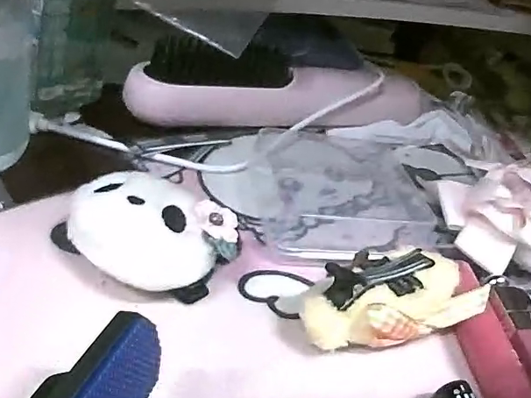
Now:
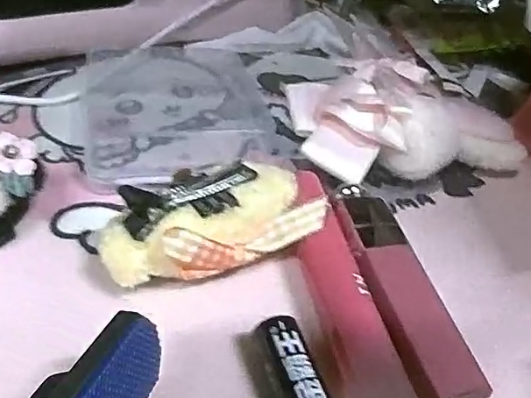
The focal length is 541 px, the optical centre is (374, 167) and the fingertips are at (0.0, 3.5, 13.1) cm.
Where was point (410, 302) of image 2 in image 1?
out of view
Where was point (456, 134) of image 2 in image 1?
out of view
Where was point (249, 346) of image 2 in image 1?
out of view
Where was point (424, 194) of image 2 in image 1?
out of view
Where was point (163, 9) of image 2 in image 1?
[313, 94]
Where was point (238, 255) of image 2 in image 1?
[420, 329]
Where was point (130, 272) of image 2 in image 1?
[332, 337]
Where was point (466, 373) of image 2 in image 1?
out of view
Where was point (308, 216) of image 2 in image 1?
[474, 301]
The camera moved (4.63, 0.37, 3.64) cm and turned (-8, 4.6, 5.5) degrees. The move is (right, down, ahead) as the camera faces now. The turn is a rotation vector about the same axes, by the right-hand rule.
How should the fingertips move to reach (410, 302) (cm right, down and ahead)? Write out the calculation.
Same point in image 1: out of view, so can't triangulate
Estimated depth: about 15.7 cm
Right of the camera = (x - centre x) * depth / focal length = (410 - 374) * 15.7 / 541 = 1.0 cm
Down from the camera = (y - centre y) * depth / focal length = (302 - 167) * 15.7 / 541 = 3.9 cm
From the fingertips = (right, down, depth) - fingertips = (1.0, 3.9, 15.7) - (0.0, 3.5, 13.1) = (1.0, 0.4, 2.6) cm
If I closed now, would that point be between the fingertips? no
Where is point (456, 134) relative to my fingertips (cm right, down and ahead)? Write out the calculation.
Same point in image 1: out of view, so can't triangulate
Estimated depth: about 23.5 cm
Right of the camera = (x - centre x) * depth / focal length = (456 - 374) * 23.5 / 541 = 3.6 cm
Down from the camera = (y - centre y) * depth / focal length = (134 - 167) * 23.5 / 541 = -1.4 cm
From the fingertips = (right, down, depth) - fingertips = (3.6, -1.4, 23.5) - (0.0, 3.5, 13.1) = (3.6, -4.9, 10.4) cm
If I closed now, would that point be between the fingertips? no
